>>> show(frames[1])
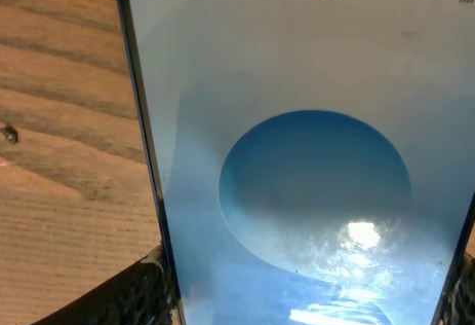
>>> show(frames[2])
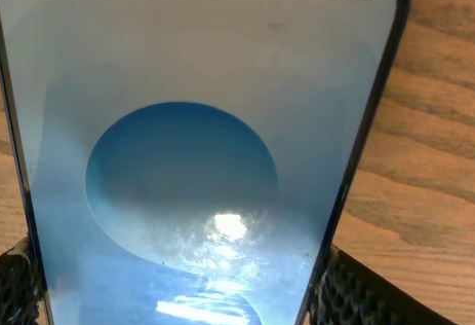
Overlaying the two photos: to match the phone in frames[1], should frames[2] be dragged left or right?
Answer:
Right
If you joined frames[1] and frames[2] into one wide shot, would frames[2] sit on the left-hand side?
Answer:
No
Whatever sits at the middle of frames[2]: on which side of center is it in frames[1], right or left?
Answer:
Right
